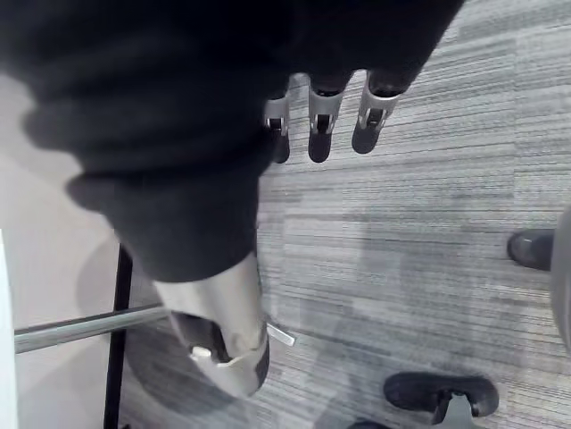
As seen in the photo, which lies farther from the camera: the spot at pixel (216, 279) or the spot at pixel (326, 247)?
the spot at pixel (326, 247)

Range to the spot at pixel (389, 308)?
549 millimeters

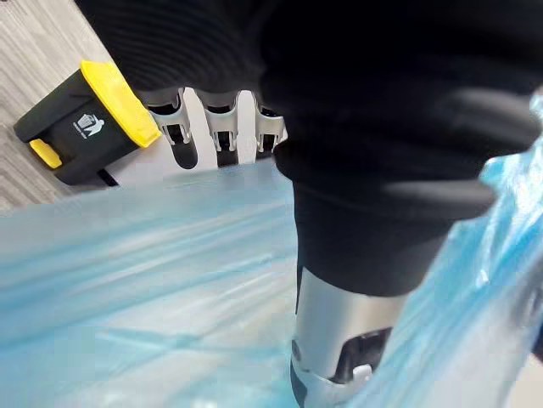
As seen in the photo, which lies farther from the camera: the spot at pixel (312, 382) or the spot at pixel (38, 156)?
the spot at pixel (38, 156)

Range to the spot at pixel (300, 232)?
80 millimeters

